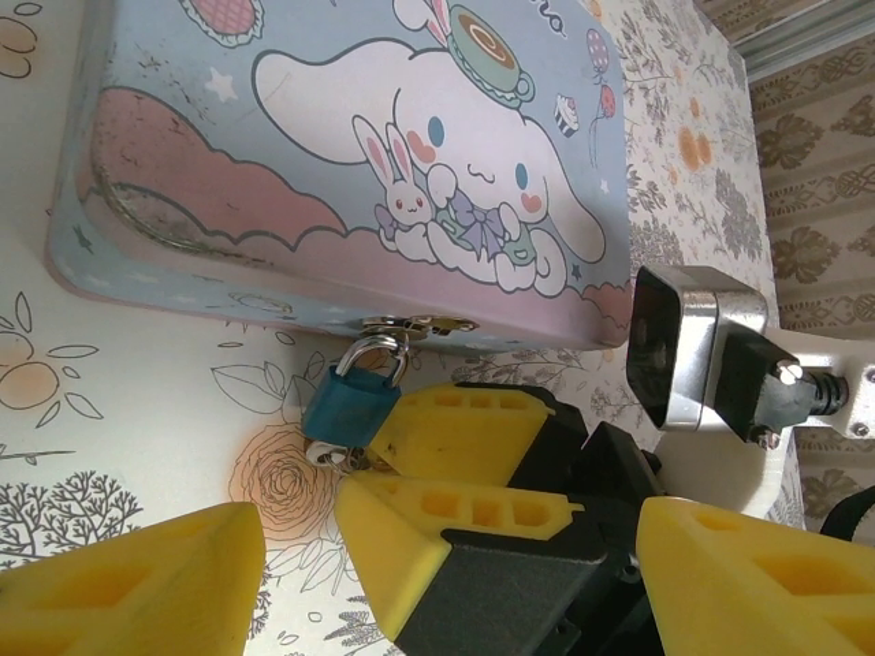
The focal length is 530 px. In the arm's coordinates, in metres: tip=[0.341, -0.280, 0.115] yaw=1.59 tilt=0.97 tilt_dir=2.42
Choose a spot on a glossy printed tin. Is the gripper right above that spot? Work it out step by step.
Glossy printed tin: at (343, 135)
Spot straight below the gripper: (226, 490)
Error right in the picture ~ -0.005 m (measured in the arm's xy plane; from this camera angle, the point appears right of the landing spot)
Error up in the picture ~ 0.087 m
Picture right, in the arm's axes = (cos(yaw), sin(yaw)) = (cos(1.59), sin(1.59)) = (-0.019, 1.000)
Picture up, in the arm's axes = (-sin(yaw), cos(yaw)) = (-1.000, -0.019)
Move = error right * picture right + error up * picture up = -0.005 * (-0.019, 1.000) + 0.087 * (-1.000, -0.019) = (-0.087, -0.007) m
New position = tip + move = (0.341, -0.280) + (-0.087, -0.007) = (0.254, -0.287) m
Distance to move = sqrt((-0.087)**2 + (-0.007)**2) = 0.087 m
Lined up (within 0.02 m)? 0.087 >= 0.02, so no
